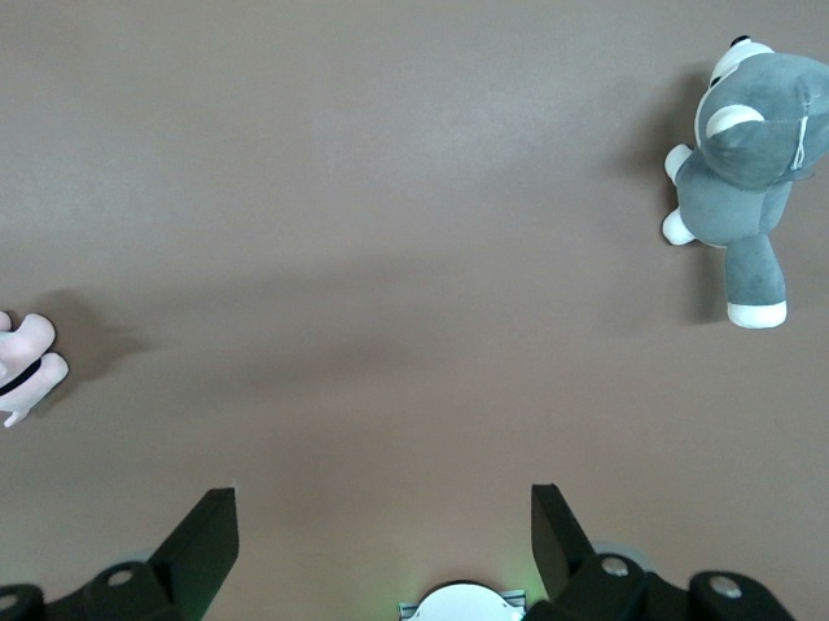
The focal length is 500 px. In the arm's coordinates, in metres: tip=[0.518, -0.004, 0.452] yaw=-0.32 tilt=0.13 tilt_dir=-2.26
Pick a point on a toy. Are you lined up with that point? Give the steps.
Toy: at (760, 123)
Going straight down, the gripper lands at: (422, 274)
Offset right in the picture ≈ 0.287 m
Offset up in the picture ≈ 0.151 m
Picture right, in the arm's axes = (cos(yaw), sin(yaw)) = (cos(-0.32), sin(-0.32)) = (0.949, -0.315)
Picture up, in the arm's axes = (-sin(yaw), cos(yaw)) = (0.315, 0.949)
Move = offset right × picture right + offset up × picture up = 0.287 × (0.949, -0.315) + 0.151 × (0.315, 0.949) = (0.320, 0.053) m
Goal = tip + move = (0.518, -0.004) + (0.320, 0.053) = (0.838, 0.049) m
Length of the move = √(0.320² + 0.053²) = 0.324 m
Lined up (within 0.02 m)? 0.324 ≥ 0.02, so no
